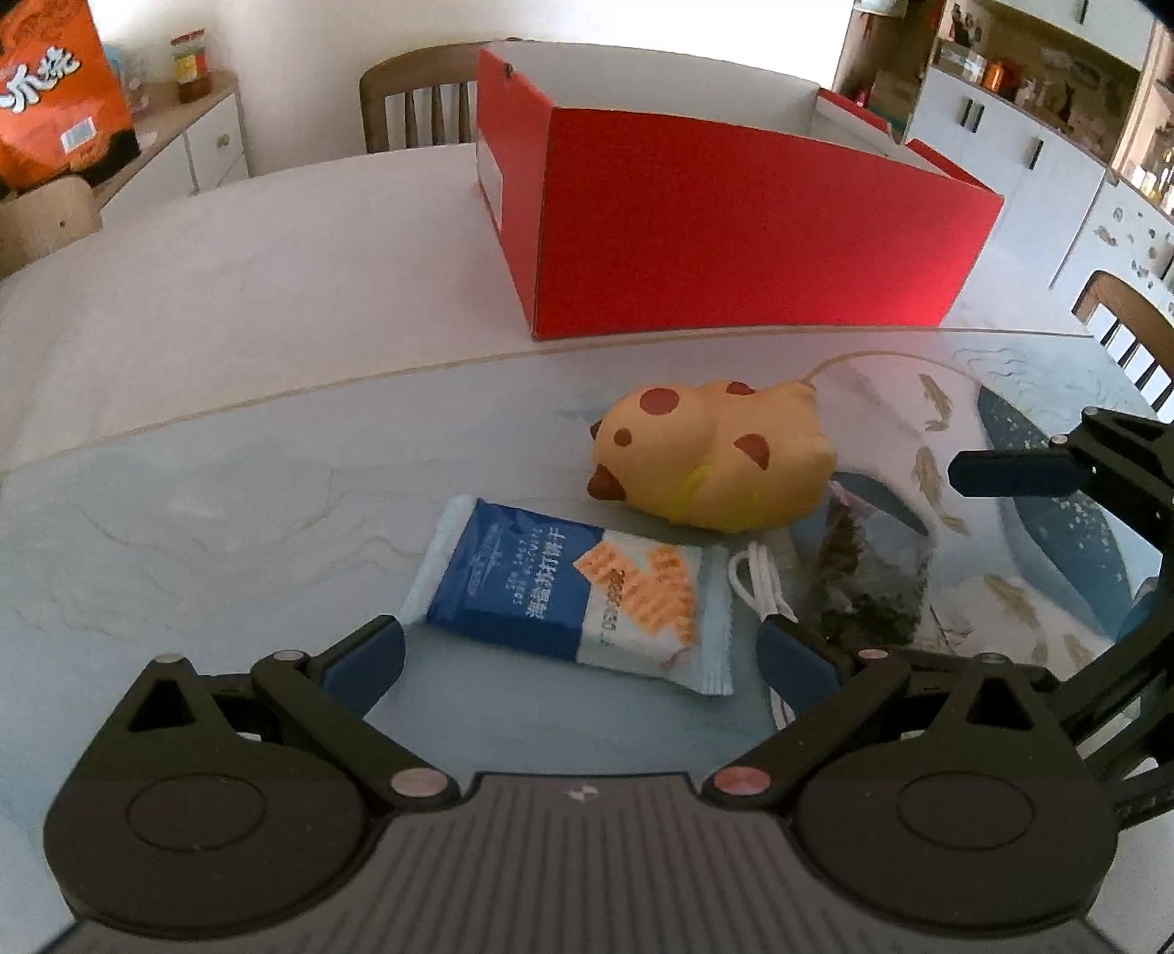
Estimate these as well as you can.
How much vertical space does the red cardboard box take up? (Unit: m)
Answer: 0.107 metres
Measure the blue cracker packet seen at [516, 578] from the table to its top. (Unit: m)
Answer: 0.016 metres
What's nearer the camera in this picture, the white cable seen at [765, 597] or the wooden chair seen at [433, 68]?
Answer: The white cable
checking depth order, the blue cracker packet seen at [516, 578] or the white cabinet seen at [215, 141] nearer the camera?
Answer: The blue cracker packet
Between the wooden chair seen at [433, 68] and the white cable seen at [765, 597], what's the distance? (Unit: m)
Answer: 0.979 metres
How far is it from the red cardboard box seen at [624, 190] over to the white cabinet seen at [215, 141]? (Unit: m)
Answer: 0.846 metres
